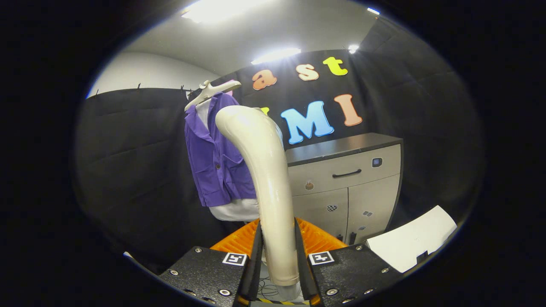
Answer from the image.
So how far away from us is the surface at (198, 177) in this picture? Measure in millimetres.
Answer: That's 647 millimetres.
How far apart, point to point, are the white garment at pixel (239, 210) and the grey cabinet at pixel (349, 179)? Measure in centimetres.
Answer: Just about 51.0 centimetres.
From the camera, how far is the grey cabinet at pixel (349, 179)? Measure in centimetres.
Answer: Around 46.4 centimetres.
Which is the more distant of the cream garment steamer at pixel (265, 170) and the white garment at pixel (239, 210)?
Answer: Looks like the white garment.
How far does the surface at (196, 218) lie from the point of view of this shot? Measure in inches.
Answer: I'd estimate 39.3 inches.
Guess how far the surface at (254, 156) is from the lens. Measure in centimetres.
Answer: I'd estimate 12.7 centimetres.
